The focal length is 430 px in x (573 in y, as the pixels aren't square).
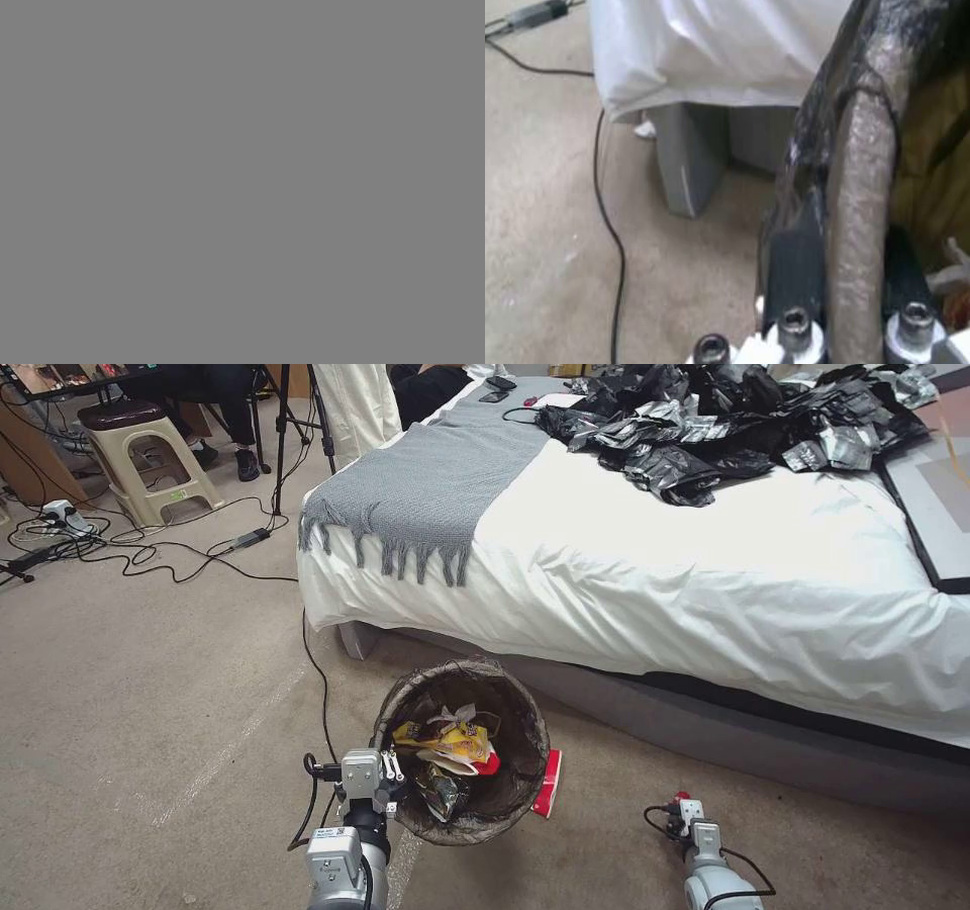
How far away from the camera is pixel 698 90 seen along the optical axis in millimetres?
573

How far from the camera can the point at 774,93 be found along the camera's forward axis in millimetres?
518

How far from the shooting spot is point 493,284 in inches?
27.62

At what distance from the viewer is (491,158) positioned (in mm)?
922

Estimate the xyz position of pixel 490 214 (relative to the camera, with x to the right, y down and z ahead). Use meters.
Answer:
(-0.406, 0.044, 0.808)

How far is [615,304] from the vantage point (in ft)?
2.13

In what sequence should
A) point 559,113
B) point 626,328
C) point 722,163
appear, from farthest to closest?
point 559,113 → point 722,163 → point 626,328

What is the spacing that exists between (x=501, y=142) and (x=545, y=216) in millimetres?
246

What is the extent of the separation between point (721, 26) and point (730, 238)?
0.959ft

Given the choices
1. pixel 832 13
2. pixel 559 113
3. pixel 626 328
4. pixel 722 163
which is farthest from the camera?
pixel 559 113

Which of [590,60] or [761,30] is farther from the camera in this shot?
[590,60]

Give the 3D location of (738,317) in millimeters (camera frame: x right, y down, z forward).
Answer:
(18, 145, 604)

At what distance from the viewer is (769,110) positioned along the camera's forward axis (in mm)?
727

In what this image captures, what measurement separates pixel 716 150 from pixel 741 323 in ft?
0.85

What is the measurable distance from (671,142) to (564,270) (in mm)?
226

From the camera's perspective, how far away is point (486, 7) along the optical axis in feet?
4.81

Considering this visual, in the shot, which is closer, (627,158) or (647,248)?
(647,248)

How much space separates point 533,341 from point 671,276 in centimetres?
19.5

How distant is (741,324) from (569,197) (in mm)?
399

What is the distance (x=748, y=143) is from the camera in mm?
789

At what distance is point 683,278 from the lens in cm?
66.4

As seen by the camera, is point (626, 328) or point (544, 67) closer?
point (626, 328)

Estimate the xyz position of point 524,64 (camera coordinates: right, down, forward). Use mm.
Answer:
(-511, -224, 1189)
